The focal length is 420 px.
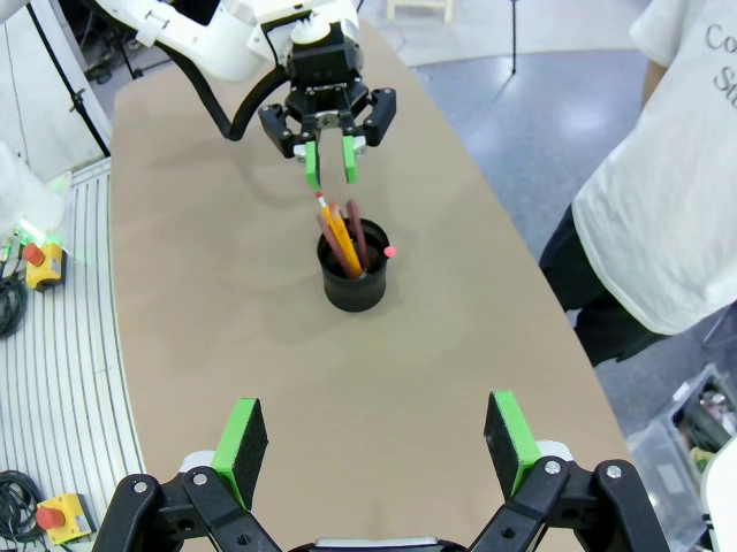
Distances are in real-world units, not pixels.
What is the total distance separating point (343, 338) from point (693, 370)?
69.10 inches

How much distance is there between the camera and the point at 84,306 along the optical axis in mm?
682

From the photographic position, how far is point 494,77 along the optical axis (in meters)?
2.142

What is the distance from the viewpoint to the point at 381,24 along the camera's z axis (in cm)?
233.6

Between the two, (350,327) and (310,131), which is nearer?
(310,131)

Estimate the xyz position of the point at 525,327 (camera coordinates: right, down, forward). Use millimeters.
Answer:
(210, 52, 532)

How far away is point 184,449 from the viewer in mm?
463

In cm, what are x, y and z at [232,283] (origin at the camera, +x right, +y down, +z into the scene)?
(-18.9, -0.6, 55.8)

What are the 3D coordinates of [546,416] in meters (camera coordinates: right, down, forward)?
(0.226, 0.164, 0.483)

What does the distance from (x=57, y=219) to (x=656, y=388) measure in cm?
208.2

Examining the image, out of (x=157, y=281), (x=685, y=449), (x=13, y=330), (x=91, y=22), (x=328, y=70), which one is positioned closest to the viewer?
(x=328, y=70)

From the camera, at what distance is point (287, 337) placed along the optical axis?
1.730 feet

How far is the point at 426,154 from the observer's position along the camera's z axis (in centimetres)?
65.5

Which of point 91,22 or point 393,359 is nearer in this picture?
point 393,359

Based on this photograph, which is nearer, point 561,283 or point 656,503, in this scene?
point 561,283

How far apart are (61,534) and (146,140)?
714 mm

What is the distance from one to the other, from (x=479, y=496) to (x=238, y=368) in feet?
1.106

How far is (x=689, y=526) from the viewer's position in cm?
103.8

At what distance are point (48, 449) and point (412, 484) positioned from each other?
2.148 ft

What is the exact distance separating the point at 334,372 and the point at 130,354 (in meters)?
0.288

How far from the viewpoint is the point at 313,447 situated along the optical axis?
47.0 centimetres

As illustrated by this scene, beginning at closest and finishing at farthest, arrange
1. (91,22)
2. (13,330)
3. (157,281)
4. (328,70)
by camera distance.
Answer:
(328,70)
(157,281)
(13,330)
(91,22)

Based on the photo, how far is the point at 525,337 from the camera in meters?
0.527
